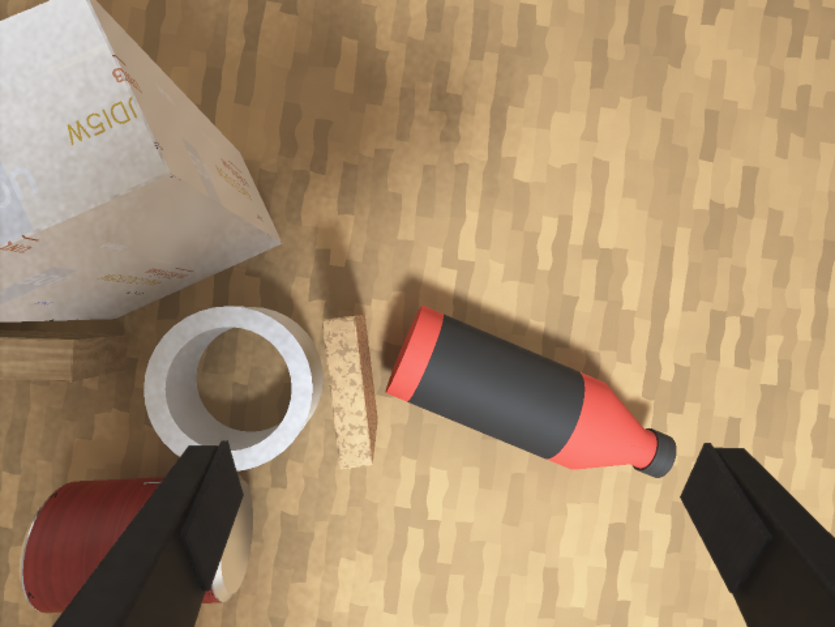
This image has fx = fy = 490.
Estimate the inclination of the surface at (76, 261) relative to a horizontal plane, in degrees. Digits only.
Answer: 90
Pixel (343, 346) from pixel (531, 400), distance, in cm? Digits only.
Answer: 12.2
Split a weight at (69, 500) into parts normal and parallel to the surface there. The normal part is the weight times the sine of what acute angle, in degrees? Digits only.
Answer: 27
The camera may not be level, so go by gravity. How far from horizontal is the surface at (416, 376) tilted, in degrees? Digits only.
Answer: 21
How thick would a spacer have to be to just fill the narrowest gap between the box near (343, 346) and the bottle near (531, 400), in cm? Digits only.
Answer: 0.9
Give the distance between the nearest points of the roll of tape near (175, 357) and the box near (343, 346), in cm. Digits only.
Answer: 1.8
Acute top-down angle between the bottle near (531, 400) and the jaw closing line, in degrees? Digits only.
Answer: 23
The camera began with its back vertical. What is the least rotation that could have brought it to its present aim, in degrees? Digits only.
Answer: 87
